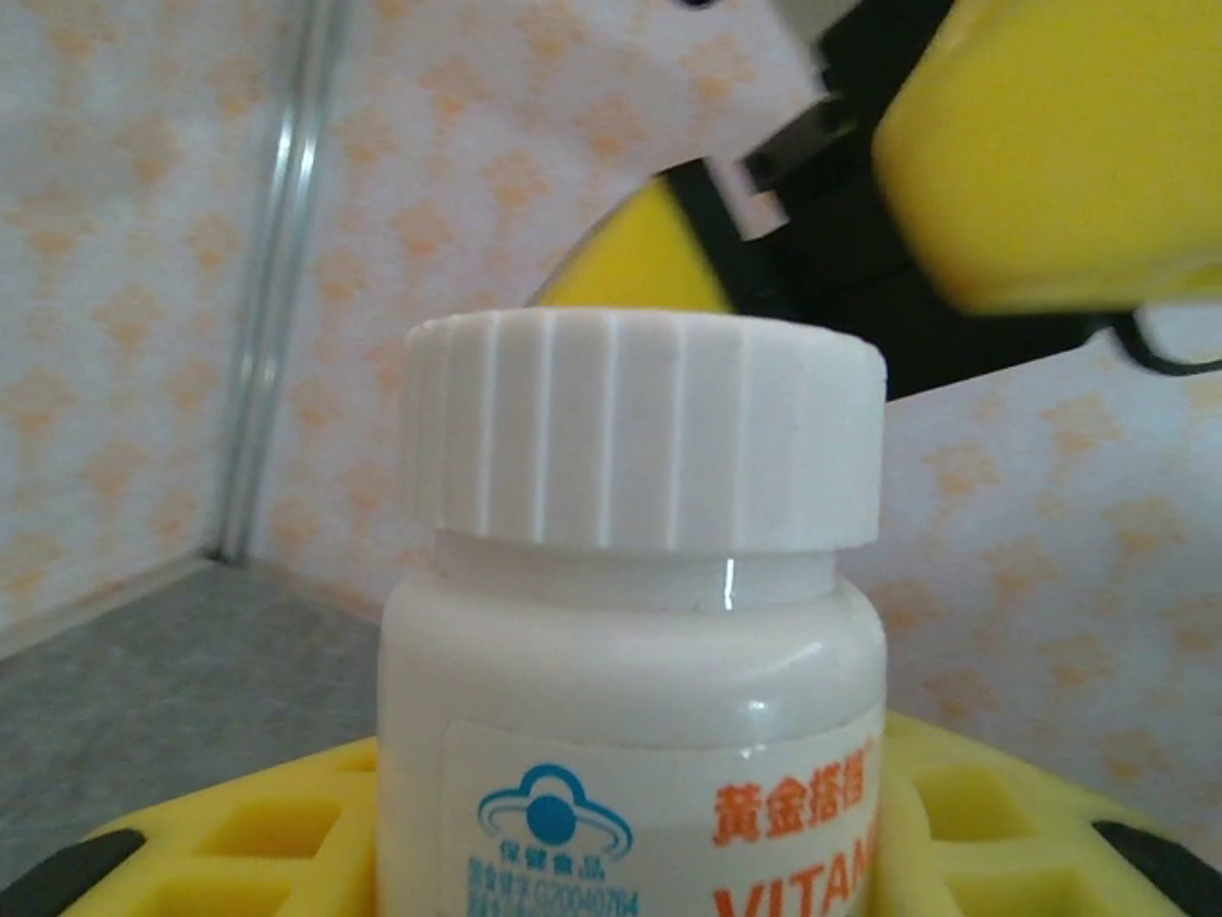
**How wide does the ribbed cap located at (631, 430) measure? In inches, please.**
0.6 inches

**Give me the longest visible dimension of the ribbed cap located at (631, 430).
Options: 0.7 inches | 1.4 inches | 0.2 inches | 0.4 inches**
1.4 inches

